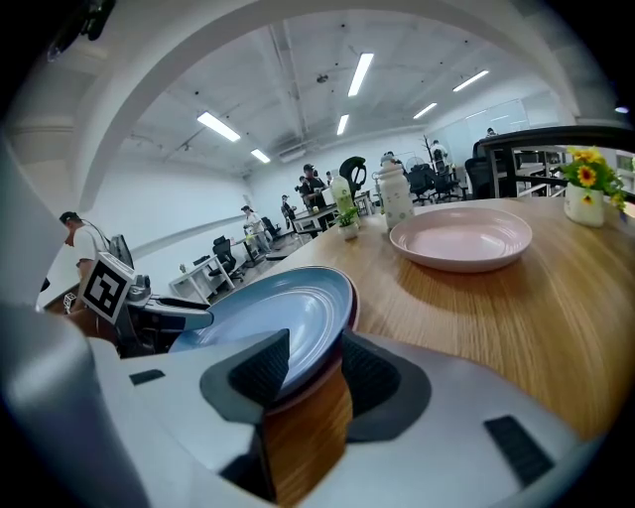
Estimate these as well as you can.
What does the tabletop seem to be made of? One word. Wood
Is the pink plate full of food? No, it's empty.
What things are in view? Plates, a bottle, potted plants and flowers, a table, office chairs, desks, people and a gripper.
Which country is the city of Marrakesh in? Morocco
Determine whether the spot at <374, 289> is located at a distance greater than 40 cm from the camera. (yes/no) No
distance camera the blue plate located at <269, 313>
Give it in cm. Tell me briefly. 19 cm, roughly.
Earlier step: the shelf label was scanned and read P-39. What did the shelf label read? P-39
